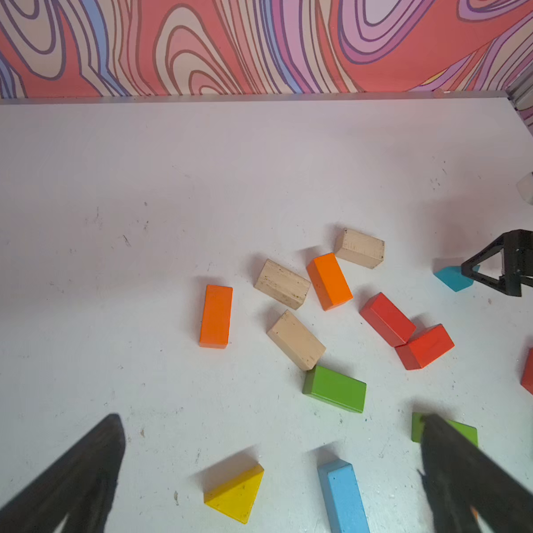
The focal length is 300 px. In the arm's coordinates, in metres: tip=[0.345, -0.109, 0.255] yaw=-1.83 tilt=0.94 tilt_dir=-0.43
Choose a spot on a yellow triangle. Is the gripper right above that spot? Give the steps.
Yellow triangle: at (232, 496)
Going straight down, the gripper lands at: (214, 420)
Offset right in the image ≈ 0.019 m
Offset up in the image ≈ -0.056 m
Image right, in the arm's axes = (cos(yaw), sin(yaw)) = (cos(-1.83), sin(-1.83)) = (-0.256, -0.967)
Image up, in the arm's axes = (-sin(yaw), cos(yaw)) = (0.967, -0.256)
Move = offset right * image right + offset up * image up = 0.019 * (-0.256, -0.967) + (-0.056) * (0.967, -0.256) = (-0.059, -0.004) m
Goal = tip + move = (0.345, -0.109) + (-0.059, -0.004) = (0.286, -0.113) m
Length of the move = sqrt((-0.059)^2 + (-0.004)^2) = 0.059 m
Lined up (within 0.02 m)? 0.059 >= 0.02, so no
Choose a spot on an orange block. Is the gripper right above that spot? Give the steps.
Orange block: at (217, 296)
Going straight down, the gripper lands at: (214, 420)
Offset right in the image ≈ -0.007 m
Offset up in the image ≈ 0.114 m
Image right, in the arm's axes = (cos(yaw), sin(yaw)) = (cos(-1.83), sin(-1.83)) = (-0.256, -0.967)
Image up, in the arm's axes = (-sin(yaw), cos(yaw)) = (0.967, -0.256)
Move = offset right * image right + offset up * image up = -0.007 * (-0.256, -0.967) + 0.114 * (0.967, -0.256) = (0.112, -0.022) m
Goal = tip + move = (0.345, -0.109) + (0.112, -0.022) = (0.457, -0.131) m
Length of the move = sqrt(0.112^2 + (-0.022)^2) = 0.114 m
Lined up (within 0.02 m)? 0.114 >= 0.02, so no
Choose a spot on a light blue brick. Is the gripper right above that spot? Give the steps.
Light blue brick: at (344, 507)
Going straight down, the gripper lands at: (214, 420)
Offset right in the image ≈ 0.125 m
Offset up in the image ≈ -0.068 m
Image right, in the arm's axes = (cos(yaw), sin(yaw)) = (cos(-1.83), sin(-1.83)) = (-0.256, -0.967)
Image up, in the arm's axes = (-sin(yaw), cos(yaw)) = (0.967, -0.256)
Move = offset right * image right + offset up * image up = 0.125 * (-0.256, -0.967) + (-0.068) * (0.967, -0.256) = (-0.098, -0.103) m
Goal = tip + move = (0.345, -0.109) + (-0.098, -0.103) = (0.247, -0.212) m
Length of the move = sqrt((-0.098)^2 + (-0.103)^2) = 0.142 m
Lined up (within 0.02 m)? 0.142 >= 0.02, so no
